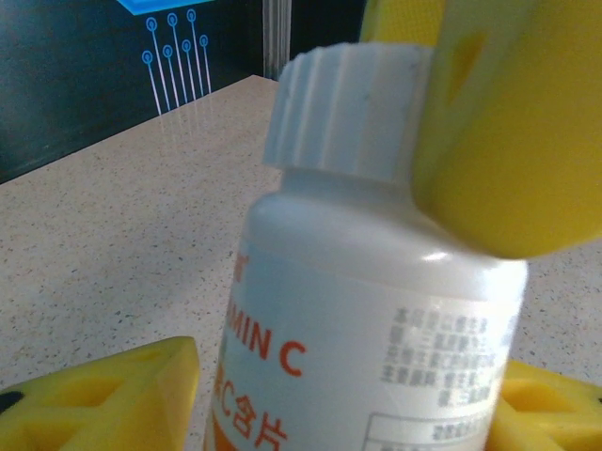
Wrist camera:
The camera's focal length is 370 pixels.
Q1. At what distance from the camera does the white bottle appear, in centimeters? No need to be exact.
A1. It's about 4 cm away.

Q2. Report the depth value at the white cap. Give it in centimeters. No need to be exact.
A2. Roughly 4 cm from the viewpoint.

